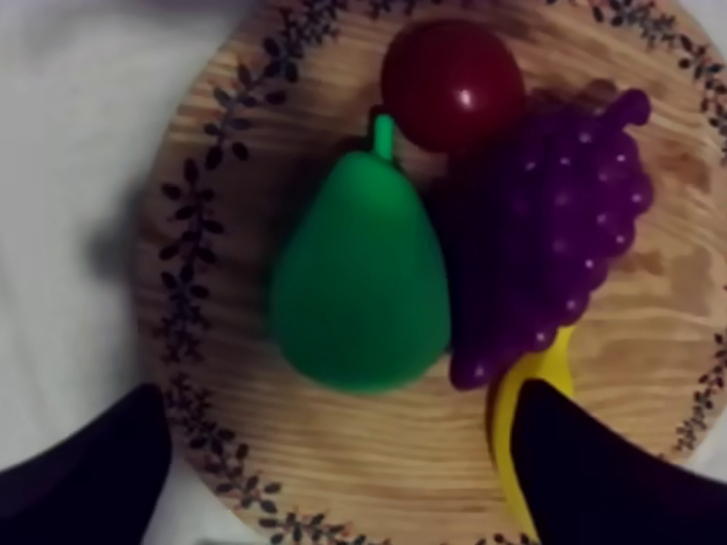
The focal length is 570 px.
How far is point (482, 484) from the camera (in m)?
0.250
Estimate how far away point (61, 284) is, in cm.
20.0
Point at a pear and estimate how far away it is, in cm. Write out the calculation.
Location: (359, 296)
Endpoints: (319, 192), (394, 387)
Size in pixels = sqrt((394 - 319)**2 + (387 - 192)**2) = 209 px
Actual size ~ 6.8 cm
Distance from the camera = focal length * actual size / size in pixels = 570 * 6.8 / 209 = 18.5 cm
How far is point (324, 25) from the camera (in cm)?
18.8
